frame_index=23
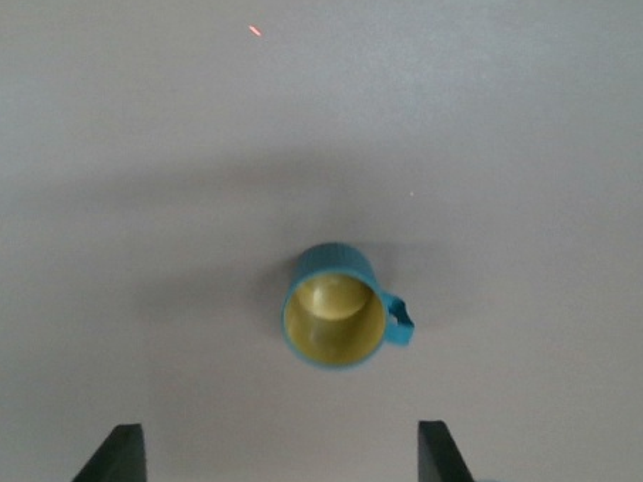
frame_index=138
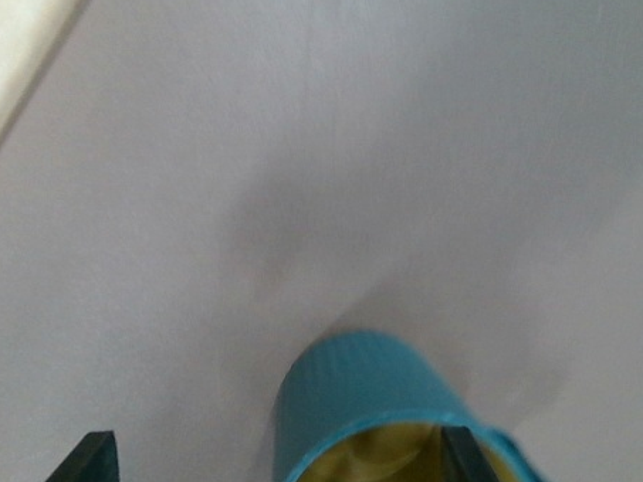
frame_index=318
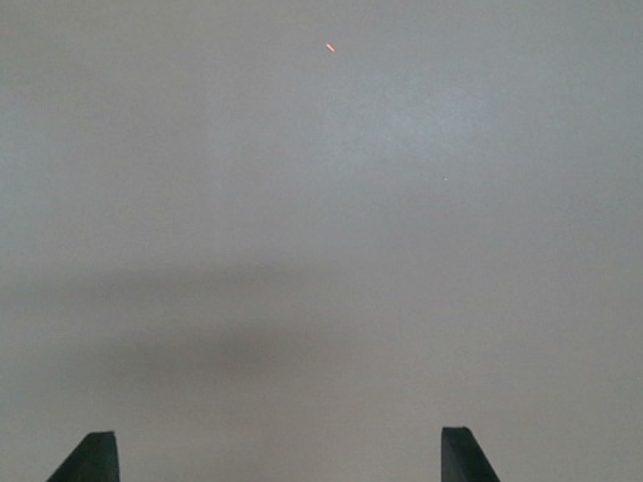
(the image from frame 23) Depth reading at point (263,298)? around 517 mm
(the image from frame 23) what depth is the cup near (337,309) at around 514 mm
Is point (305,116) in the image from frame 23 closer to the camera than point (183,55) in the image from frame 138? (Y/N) N
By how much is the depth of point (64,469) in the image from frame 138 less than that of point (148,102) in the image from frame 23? 352 mm
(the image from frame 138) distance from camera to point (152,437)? around 246 mm
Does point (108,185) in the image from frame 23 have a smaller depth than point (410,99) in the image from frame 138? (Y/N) N
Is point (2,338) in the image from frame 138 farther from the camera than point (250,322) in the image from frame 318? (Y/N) N
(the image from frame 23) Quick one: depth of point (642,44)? around 459 mm
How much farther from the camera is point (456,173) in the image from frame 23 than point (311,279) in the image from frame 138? 244 mm
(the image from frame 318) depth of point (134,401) around 642 mm
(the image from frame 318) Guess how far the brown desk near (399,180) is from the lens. around 618 mm
